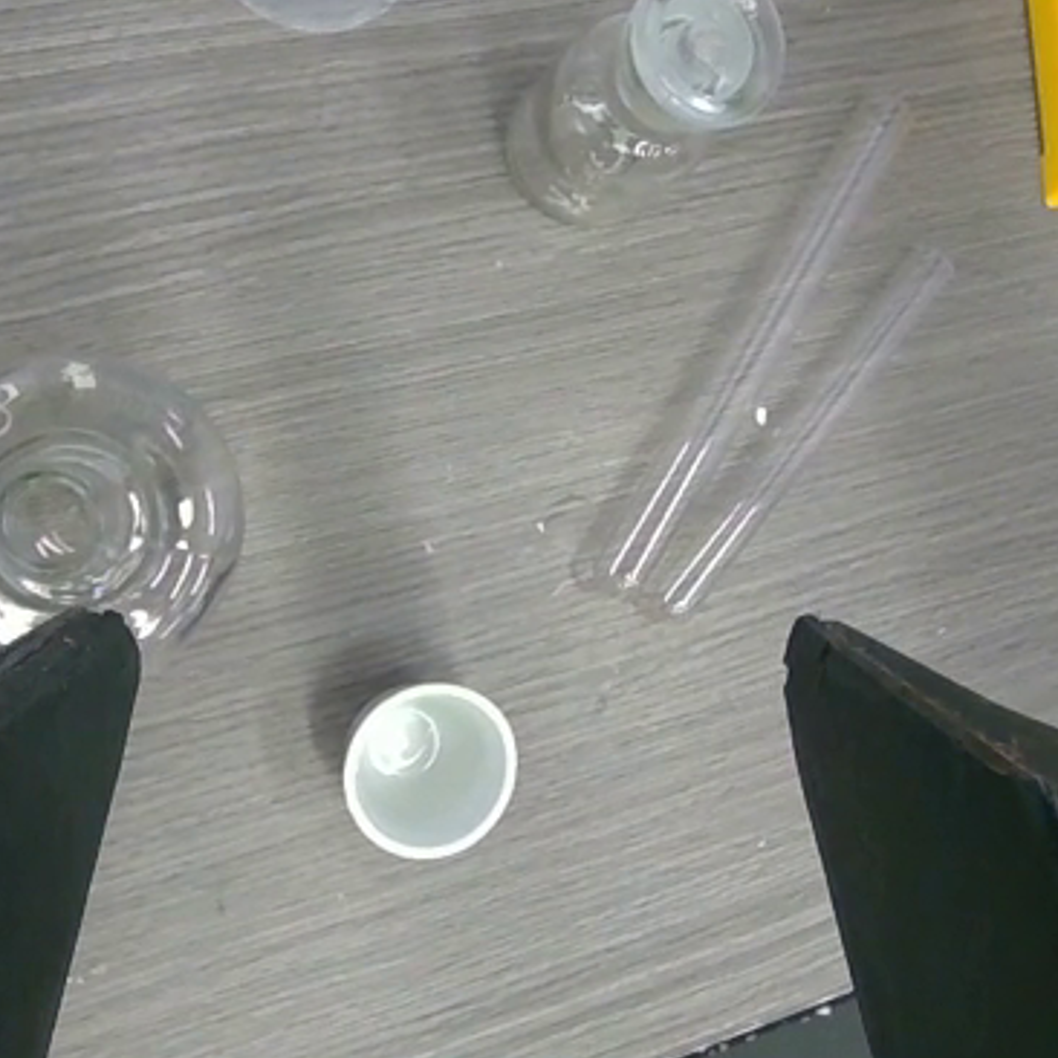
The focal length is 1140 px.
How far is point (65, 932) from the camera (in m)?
0.126
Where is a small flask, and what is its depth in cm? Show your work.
Pixel: (669, 73)
Opposite edges: (590, 29), (699, 157)
Span in pixels = √((699 - 590)² + (157 - 29)²) = 168 px
Actual span ≈ 4.0 cm
Depth = focal length · actual span / span in pixels = 1140 · 4.0 / 168 = 27.1 cm
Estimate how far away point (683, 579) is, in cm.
35.1
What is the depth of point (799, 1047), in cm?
36.3
